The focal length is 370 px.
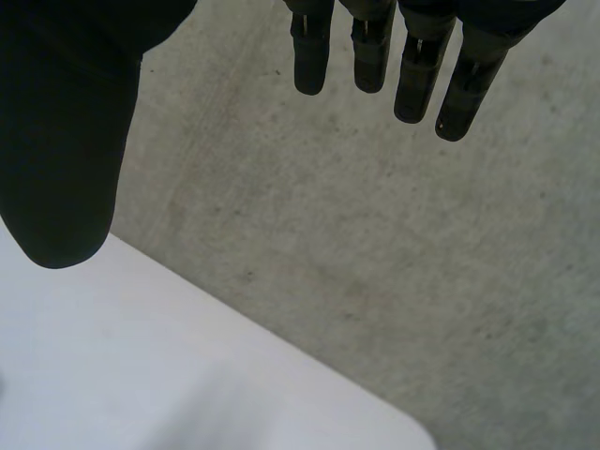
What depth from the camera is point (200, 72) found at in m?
0.676

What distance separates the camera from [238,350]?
0.588 meters

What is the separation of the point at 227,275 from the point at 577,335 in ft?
2.093

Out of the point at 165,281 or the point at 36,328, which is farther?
the point at 165,281

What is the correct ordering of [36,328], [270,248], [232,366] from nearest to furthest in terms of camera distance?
[36,328] < [232,366] < [270,248]

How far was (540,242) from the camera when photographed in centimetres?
63.3

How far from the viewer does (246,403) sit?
0.481m

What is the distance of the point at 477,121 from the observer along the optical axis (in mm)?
624

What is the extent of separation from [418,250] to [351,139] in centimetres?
23.3

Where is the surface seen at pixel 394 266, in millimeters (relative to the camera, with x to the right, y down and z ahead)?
(177, 81, 670)

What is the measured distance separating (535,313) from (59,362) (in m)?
0.723

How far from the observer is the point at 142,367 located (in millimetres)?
449

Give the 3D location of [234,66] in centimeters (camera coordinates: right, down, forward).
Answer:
(-11.2, -28.2, 66.6)

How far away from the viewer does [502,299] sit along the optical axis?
2.137 ft

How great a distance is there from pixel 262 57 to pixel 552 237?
0.597 m

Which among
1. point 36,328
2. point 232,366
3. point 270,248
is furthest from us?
point 270,248

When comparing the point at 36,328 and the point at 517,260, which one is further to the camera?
the point at 517,260

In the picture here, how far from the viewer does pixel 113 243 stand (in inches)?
27.65

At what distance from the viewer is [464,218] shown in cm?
64.5

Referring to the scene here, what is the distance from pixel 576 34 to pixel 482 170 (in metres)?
0.256

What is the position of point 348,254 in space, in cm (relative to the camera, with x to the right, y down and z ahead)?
(9.4, 6.0, 67.8)

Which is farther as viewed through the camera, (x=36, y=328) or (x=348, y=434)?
(x=348, y=434)

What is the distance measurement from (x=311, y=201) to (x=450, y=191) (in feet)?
0.800
